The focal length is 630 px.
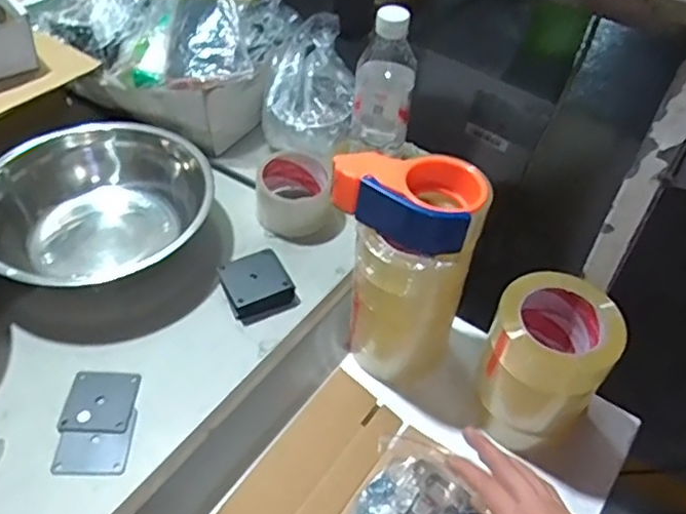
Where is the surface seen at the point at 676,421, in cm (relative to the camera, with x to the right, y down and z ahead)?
(64.5, 31.8, 123.1)

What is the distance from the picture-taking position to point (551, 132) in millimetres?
879

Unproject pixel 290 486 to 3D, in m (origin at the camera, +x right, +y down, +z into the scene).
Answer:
(-0.052, 0.225, 0.617)

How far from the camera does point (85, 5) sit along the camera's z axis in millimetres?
847

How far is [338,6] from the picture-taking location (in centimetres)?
123.2

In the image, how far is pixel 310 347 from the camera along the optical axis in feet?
2.430

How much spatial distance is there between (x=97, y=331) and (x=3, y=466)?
0.195 m

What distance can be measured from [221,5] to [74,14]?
0.711ft

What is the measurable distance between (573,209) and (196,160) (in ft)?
1.846

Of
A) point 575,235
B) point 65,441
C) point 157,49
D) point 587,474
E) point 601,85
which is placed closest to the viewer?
point 65,441

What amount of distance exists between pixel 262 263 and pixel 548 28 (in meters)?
0.548

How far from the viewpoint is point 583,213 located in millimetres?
941

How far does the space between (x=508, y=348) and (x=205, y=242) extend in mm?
374

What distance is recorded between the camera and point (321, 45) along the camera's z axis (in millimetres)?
817

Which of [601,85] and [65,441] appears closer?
[65,441]

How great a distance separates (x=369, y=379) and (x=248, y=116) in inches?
14.95

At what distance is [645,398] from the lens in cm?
126.2

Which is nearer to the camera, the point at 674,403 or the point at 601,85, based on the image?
the point at 601,85

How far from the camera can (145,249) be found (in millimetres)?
745

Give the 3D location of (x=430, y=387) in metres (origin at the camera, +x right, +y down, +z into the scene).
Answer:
(0.095, 0.141, 0.685)

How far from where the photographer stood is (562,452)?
0.728m

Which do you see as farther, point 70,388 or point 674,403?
point 674,403

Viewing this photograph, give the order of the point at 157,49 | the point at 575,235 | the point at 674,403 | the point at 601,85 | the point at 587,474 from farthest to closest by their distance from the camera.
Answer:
the point at 674,403 > the point at 575,235 > the point at 601,85 > the point at 157,49 > the point at 587,474
